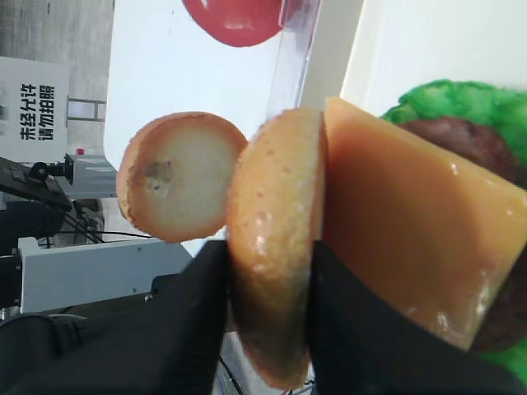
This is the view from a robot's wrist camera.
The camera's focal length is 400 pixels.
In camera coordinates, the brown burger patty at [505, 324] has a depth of 5.4 inches.
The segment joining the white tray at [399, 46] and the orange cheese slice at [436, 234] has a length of 4.9 inches.
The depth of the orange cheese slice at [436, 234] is 5.0 inches.
